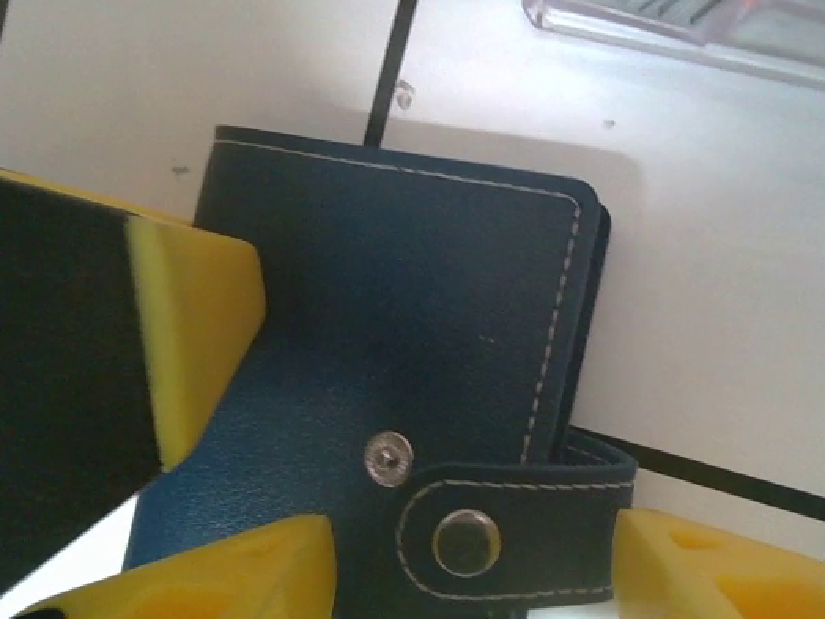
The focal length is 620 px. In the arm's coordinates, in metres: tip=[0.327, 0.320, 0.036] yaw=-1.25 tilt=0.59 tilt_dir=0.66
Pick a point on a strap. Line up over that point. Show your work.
Strap: pixel (525, 525)
Spot straight below the gripper: (478, 537)
Gap right in the image ≈ 0.007 m
Gap up in the image ≈ 0.002 m
Image right, in the arm's axes = (cos(yaw), sin(yaw)) = (cos(-1.25), sin(-1.25)) = (0.315, -0.949)
Image up, in the arm's axes = (-sin(yaw), cos(yaw)) = (0.949, 0.315)
Move = gap right × image right + gap up × image up = 0.007 × (0.315, -0.949) + 0.002 × (0.949, 0.315) = (0.004, -0.006) m
Target = tip + move = (0.327, 0.320) + (0.004, -0.006) = (0.331, 0.314) m
Length of the move = √(0.004² + (-0.006)²) = 0.007 m
Lined up to begin with (within 0.02 m)? 0.007 < 0.02, so yes
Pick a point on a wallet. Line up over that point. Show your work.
Wallet: pixel (394, 404)
Spot straight below the gripper: (478, 537)
Gap right in the image ≈ -0.016 m
Gap up in the image ≈ 0.020 m
Image right, in the arm's axes = (cos(yaw), sin(yaw)) = (cos(-1.25), sin(-1.25)) = (0.315, -0.949)
Image up, in the arm's axes = (-sin(yaw), cos(yaw)) = (0.949, 0.315)
Move = gap right × image right + gap up × image up = -0.016 × (0.315, -0.949) + 0.020 × (0.949, 0.315) = (0.014, 0.021) m
Target = tip + move = (0.327, 0.320) + (0.014, 0.021) = (0.341, 0.341) m
Length of the move = √(0.014² + 0.021²) = 0.025 m
Lined up to begin with (within 0.02 m)? 0.025 ≥ 0.02, so no
